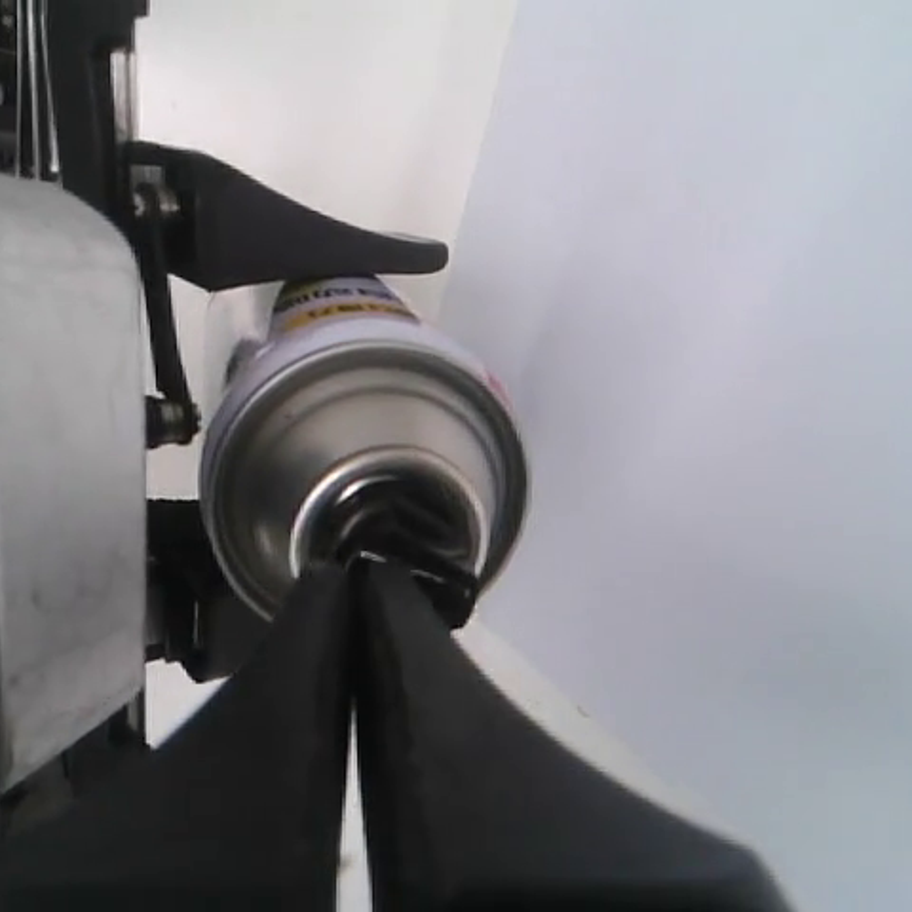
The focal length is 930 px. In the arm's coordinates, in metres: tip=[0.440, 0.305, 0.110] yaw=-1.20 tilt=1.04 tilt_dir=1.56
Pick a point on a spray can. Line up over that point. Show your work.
Spray can: at (352, 413)
Where the gripper would land: (856, 591)
Error right in the image ≈ -0.038 m
Error up in the image ≈ 0.034 m
Image right, in the arm's axes = (cos(yaw), sin(yaw)) = (cos(-1.20), sin(-1.20)) = (0.362, -0.932)
Image up, in the arm's axes = (-sin(yaw), cos(yaw)) = (0.932, 0.362)
Move = error right · image right + error up · image up = -0.038 · (0.362, -0.932) + 0.034 · (0.932, 0.362) = (0.018, 0.048) m
Target = tip + move = (0.440, 0.305) + (0.018, 0.048) = (0.458, 0.353) m
Distance to move = √(0.018² + 0.048²) = 0.051 m
Already lined up (within 0.02 m)? 0.051 ≥ 0.02, so no
